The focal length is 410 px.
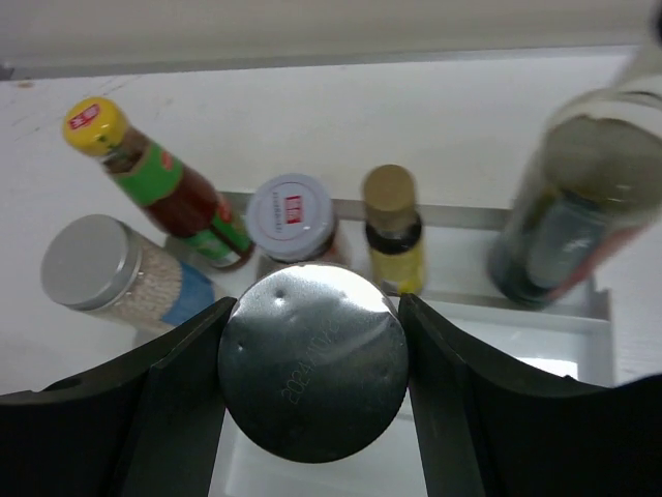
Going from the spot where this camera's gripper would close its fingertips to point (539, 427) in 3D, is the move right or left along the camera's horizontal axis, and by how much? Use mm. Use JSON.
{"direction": "right", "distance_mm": 30}

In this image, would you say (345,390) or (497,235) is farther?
(497,235)

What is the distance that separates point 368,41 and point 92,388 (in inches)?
18.87

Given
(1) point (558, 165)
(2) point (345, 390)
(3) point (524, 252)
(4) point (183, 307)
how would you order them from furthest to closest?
(4) point (183, 307) > (3) point (524, 252) > (1) point (558, 165) > (2) point (345, 390)

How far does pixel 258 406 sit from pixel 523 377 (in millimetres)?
68

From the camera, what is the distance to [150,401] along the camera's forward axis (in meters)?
0.08

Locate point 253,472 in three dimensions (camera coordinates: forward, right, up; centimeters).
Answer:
(31.1, -6.1, -17.0)

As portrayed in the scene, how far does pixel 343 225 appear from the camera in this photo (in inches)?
14.77

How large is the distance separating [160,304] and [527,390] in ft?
0.83

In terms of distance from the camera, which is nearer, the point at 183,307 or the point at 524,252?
the point at 524,252

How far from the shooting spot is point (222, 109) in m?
0.46

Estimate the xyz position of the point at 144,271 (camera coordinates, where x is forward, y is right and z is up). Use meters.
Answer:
(0.245, -0.114, -0.012)

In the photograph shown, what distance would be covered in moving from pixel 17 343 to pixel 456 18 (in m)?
0.56

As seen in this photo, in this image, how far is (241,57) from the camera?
50.0 cm

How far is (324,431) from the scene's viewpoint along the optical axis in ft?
0.35

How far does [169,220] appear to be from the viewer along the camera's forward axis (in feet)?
0.93

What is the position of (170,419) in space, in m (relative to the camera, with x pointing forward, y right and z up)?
(0.086, -0.035, -0.036)

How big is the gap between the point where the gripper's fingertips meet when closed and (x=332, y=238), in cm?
14.2

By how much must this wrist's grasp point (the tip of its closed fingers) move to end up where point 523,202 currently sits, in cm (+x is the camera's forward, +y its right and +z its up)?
(7.7, 11.2, 4.7)

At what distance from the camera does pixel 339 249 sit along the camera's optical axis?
311 millimetres

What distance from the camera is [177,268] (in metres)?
0.28

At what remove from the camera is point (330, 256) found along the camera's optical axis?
0.979 ft

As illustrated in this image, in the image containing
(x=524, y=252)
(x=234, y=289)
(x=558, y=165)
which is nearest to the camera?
(x=558, y=165)

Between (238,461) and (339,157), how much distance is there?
0.934 feet

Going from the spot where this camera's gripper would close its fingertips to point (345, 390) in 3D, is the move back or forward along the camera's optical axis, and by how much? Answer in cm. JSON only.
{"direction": "back", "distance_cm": 4.2}

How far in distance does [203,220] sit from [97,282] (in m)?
0.09

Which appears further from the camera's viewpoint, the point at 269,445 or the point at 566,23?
the point at 566,23
